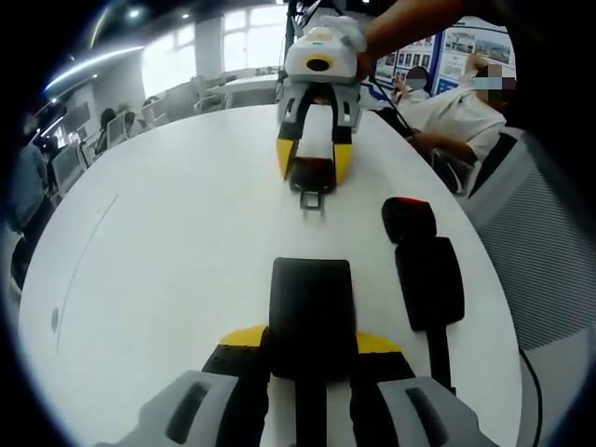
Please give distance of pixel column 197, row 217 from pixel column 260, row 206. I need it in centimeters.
Roughly 7.1 centimeters.
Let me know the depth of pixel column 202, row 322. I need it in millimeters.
I'd say 122 millimeters.
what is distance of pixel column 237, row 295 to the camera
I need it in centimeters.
Close to 13.8 centimeters.
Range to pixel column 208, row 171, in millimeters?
Maybe 247 millimeters.
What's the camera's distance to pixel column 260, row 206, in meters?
About 0.201 meters from the camera.
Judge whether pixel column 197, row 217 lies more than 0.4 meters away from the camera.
no
